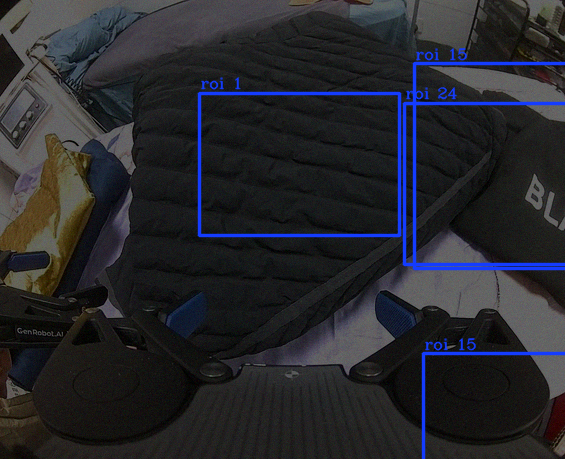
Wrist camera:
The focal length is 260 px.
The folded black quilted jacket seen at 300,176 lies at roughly 25.7 cm from the camera.
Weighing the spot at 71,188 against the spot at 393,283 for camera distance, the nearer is the spot at 393,283.
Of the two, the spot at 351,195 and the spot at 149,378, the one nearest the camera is the spot at 149,378.
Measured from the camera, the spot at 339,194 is 25.6 cm away.
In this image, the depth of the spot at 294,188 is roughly 25.5 cm.
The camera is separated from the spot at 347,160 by 26.4 cm.
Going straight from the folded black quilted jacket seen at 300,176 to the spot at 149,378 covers 23.0 cm.
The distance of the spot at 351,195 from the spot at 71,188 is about 49.2 cm.
